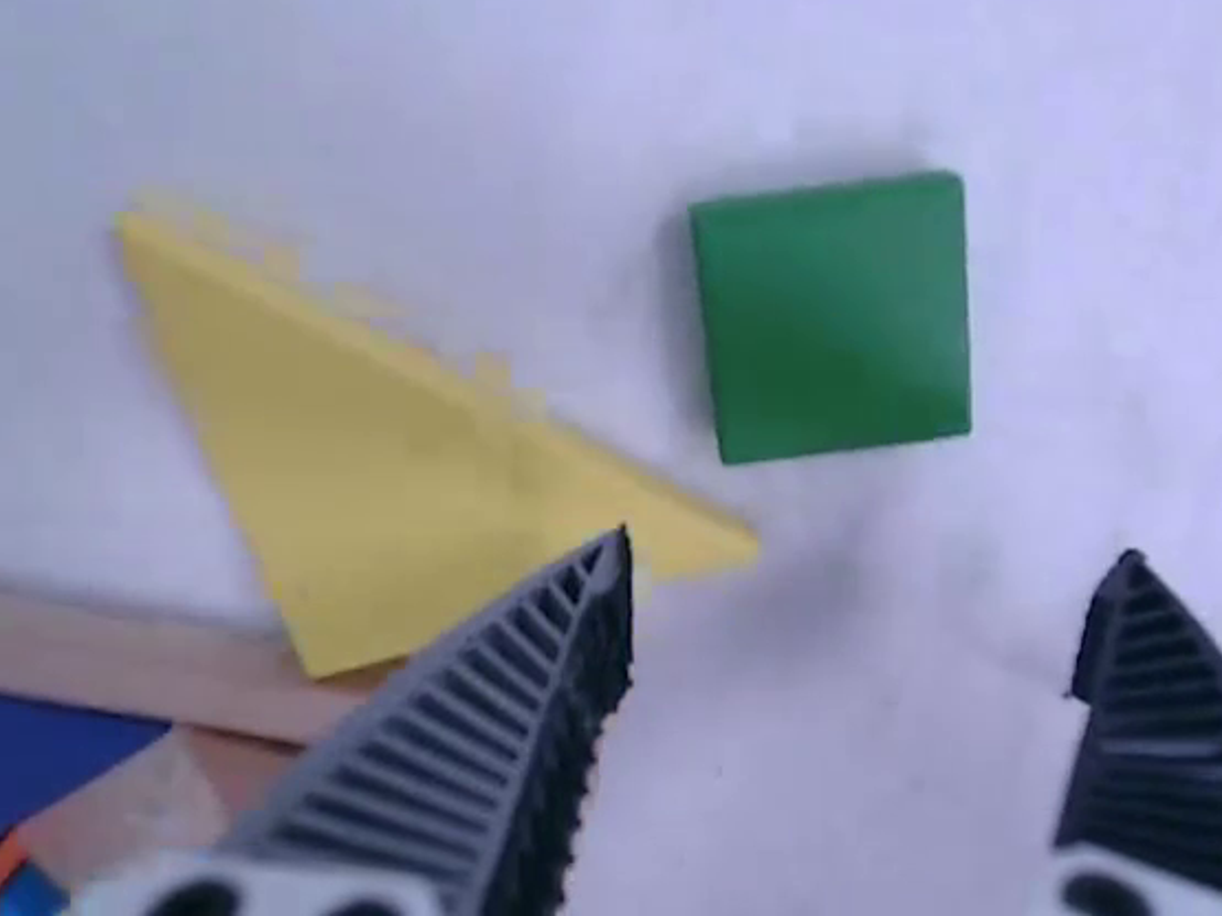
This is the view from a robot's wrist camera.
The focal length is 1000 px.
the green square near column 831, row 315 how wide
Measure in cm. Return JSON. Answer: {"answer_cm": 3.5}
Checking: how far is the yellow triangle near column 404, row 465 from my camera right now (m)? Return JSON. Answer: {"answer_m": 0.139}
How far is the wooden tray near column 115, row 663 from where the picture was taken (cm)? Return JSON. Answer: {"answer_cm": 14.0}
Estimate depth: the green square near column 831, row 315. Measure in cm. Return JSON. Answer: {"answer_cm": 13.1}
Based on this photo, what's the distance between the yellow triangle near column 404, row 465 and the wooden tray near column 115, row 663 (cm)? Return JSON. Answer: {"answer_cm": 4.9}
